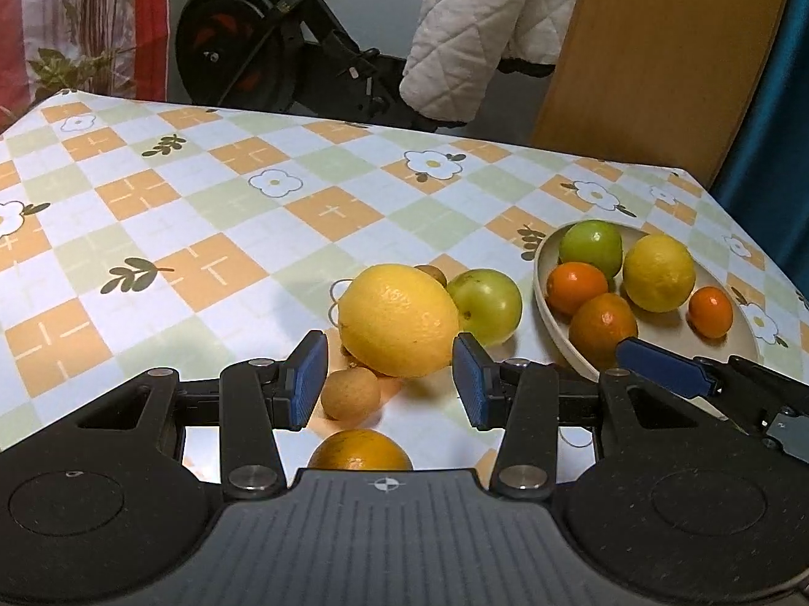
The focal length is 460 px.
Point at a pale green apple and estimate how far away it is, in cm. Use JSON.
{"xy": [488, 303], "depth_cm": 24.1}
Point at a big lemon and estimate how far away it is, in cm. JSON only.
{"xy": [396, 319], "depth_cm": 21.1}
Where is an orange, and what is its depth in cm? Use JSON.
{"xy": [359, 451], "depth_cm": 15.8}
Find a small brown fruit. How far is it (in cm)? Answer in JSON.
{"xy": [350, 392], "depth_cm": 20.1}
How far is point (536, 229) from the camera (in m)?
0.38
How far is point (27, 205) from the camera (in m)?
0.28
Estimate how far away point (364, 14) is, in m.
1.29
